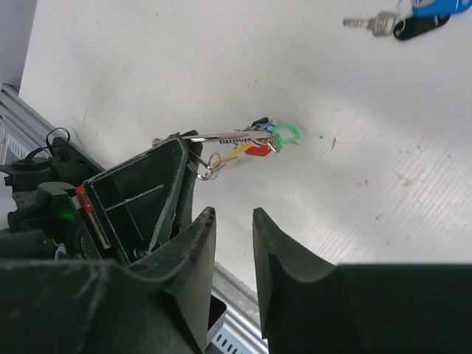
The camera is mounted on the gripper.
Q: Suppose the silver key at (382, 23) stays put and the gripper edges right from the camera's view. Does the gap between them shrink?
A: yes
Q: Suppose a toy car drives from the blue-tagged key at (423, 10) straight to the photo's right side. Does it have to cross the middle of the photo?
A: no
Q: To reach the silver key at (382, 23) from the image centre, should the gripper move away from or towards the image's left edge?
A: away from
